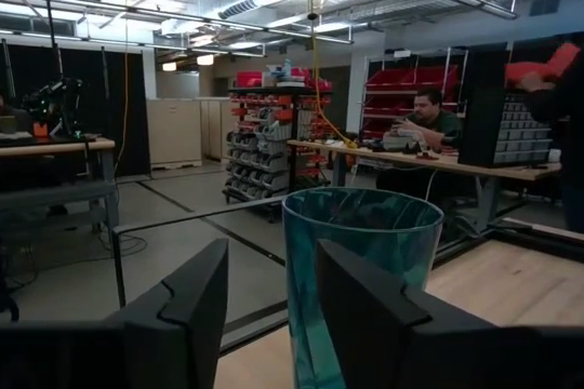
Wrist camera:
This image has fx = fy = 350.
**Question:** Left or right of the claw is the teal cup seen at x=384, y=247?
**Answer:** Right

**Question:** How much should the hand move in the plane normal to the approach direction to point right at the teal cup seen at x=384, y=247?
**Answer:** 5.6 centimetres to the right, 2.5 centimetres down

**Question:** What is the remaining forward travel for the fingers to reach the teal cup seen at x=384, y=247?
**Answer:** 5.4 centimetres

